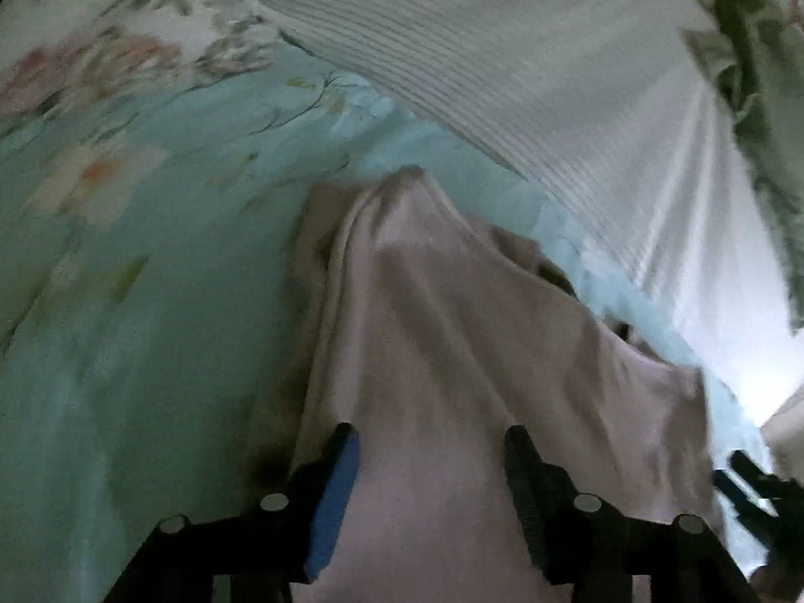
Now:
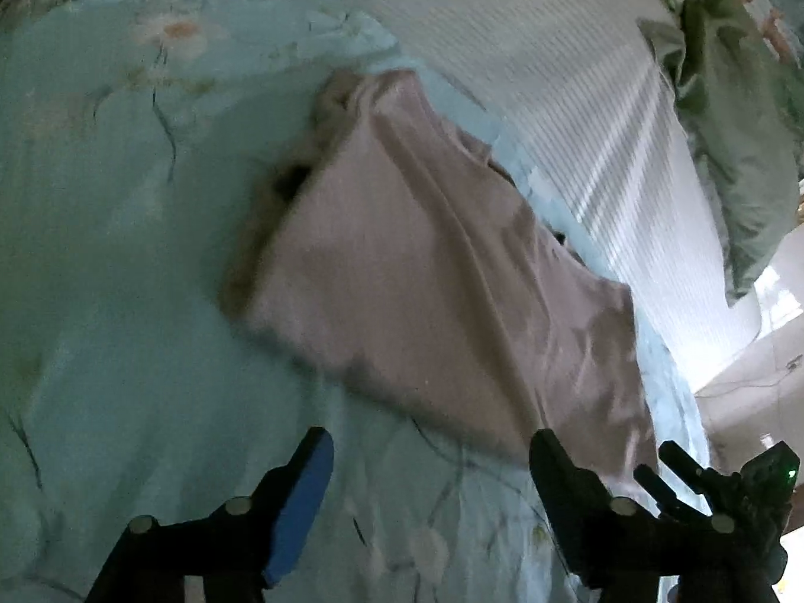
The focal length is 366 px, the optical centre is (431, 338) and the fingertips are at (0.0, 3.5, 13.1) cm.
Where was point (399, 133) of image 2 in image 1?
[415, 269]
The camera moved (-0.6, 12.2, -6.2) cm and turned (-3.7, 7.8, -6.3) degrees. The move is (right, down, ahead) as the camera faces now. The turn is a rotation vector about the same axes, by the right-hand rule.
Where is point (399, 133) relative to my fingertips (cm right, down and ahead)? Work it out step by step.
In image 1: (415, 269)
Lens distortion: too large to triangulate
Depth by eye ≈ 27.9 cm
Right of the camera ≈ -2.7 cm
Down from the camera ≈ -17.7 cm
From the fingertips = (right, down, depth) - fingertips = (-2.7, -17.7, 27.9) - (0.0, 3.5, 13.1) = (-2.7, -21.2, 14.8) cm
Would closing now pinch that exact spot? no
